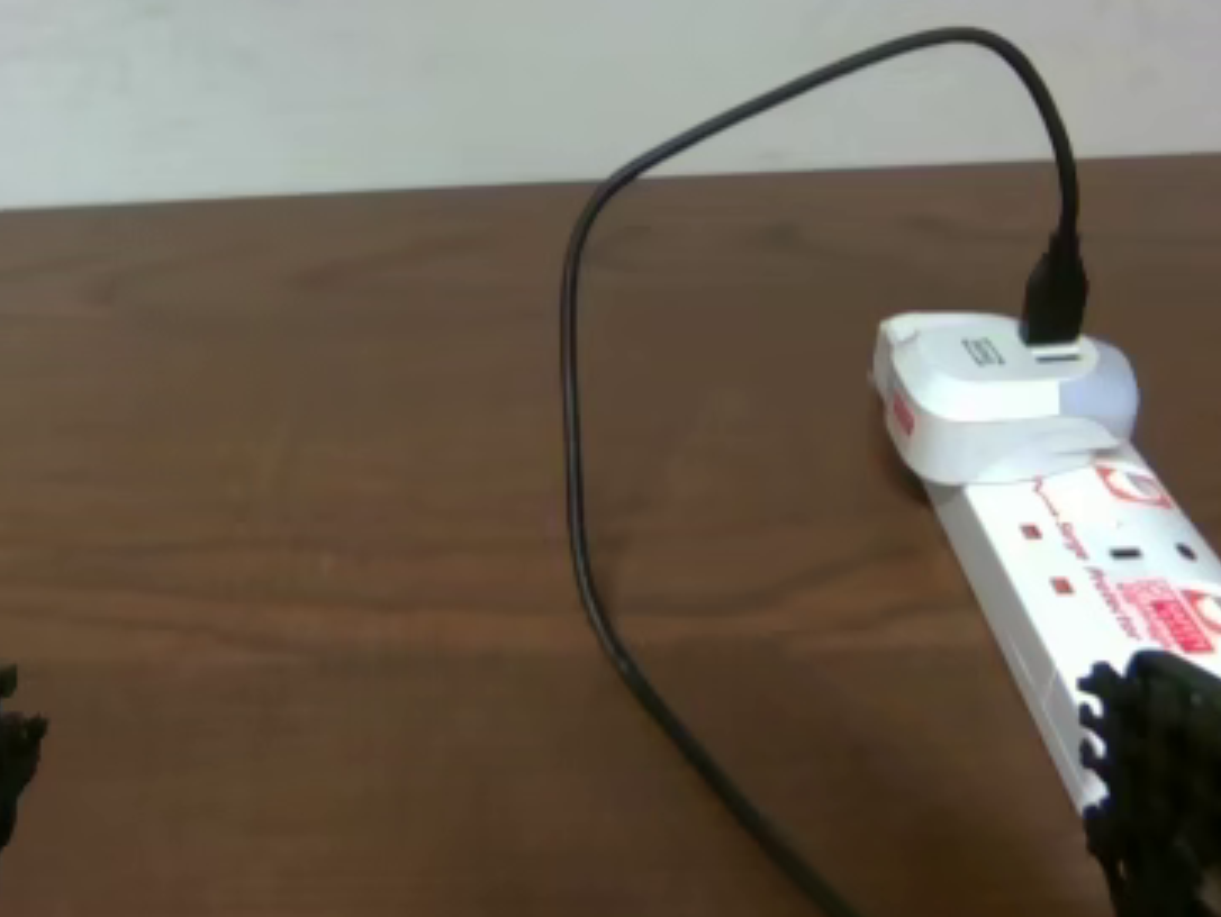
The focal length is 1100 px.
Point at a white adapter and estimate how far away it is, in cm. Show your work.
Pixel: (1003, 409)
Opposite edges: (885, 399), (1138, 399)
Apparent size = 1138 − 885 = 253 px
Real size ≈ 7.4 cm
Depth = focal length × real size / apparent size = 1100 × 7.4 / 253 = 32.2 cm
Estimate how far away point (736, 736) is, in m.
0.293
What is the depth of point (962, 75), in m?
0.591
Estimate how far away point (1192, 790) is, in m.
0.078
